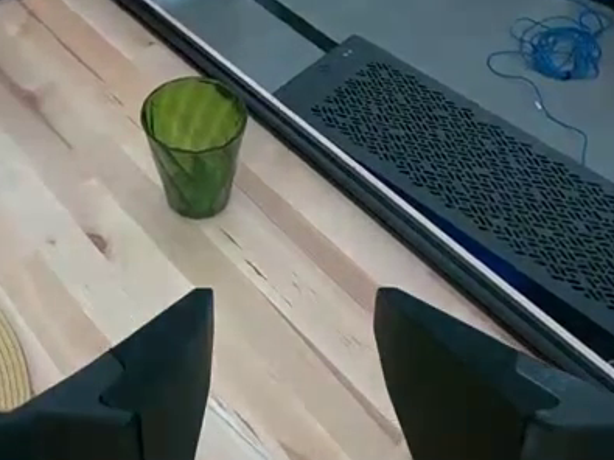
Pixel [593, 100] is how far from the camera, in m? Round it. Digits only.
1.81
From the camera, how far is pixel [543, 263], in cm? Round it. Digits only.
70
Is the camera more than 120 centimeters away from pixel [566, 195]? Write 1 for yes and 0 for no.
0
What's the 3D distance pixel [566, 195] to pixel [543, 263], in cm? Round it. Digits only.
13
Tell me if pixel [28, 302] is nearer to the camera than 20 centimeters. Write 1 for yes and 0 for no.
0
